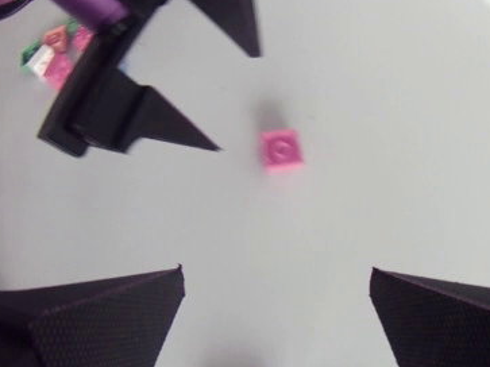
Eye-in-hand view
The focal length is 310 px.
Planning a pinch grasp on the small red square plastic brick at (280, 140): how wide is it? 3.2 centimeters
